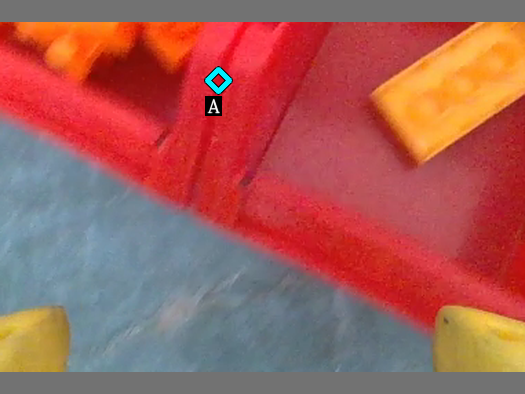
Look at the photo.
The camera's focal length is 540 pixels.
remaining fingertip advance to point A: 6.5 cm.
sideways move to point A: 0.9 cm to the left.
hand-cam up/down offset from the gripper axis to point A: 2.2 cm up.
